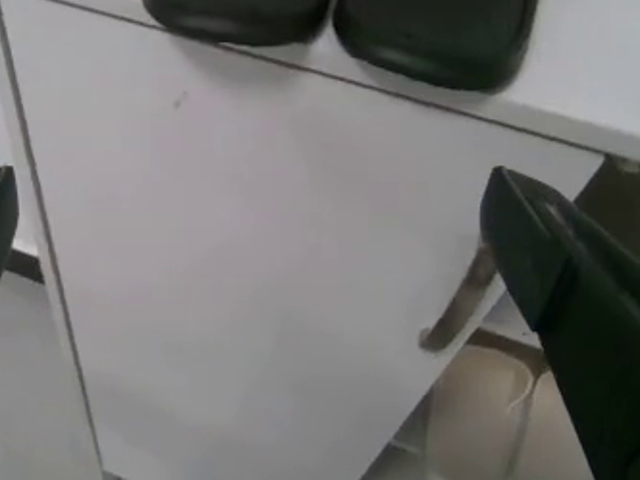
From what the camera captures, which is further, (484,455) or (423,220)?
(484,455)

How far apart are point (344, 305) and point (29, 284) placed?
2.742 feet

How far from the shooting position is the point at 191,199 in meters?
0.33

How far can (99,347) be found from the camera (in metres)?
0.50

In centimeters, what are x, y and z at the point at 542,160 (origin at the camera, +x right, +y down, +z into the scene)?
(8.7, -3.2, 26.7)

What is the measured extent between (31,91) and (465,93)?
20.6 centimetres

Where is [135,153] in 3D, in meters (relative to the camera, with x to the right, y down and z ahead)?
(-0.096, -0.045, 0.313)

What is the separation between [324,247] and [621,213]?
0.32 m

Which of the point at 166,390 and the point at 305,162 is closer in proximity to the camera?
the point at 305,162

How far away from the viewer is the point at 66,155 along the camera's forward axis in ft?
1.07

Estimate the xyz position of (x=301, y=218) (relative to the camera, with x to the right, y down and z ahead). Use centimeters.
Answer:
(-1.1, -1.1, 32.2)

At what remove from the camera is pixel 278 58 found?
254 mm

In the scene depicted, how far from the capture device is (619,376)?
9.4 cm

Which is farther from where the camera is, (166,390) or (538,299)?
(166,390)

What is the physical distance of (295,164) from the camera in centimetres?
29.6

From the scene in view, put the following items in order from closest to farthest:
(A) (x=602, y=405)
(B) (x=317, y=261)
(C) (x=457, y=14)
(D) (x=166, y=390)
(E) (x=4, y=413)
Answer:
(A) (x=602, y=405) → (C) (x=457, y=14) → (B) (x=317, y=261) → (D) (x=166, y=390) → (E) (x=4, y=413)

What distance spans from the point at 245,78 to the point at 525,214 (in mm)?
174

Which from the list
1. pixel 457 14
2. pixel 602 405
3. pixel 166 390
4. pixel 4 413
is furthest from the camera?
pixel 4 413

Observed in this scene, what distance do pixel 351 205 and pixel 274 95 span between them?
0.07m

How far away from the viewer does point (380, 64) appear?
0.788 ft

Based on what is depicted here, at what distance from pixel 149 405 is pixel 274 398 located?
15.0cm

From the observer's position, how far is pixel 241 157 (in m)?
0.30

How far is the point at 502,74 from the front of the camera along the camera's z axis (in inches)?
9.41
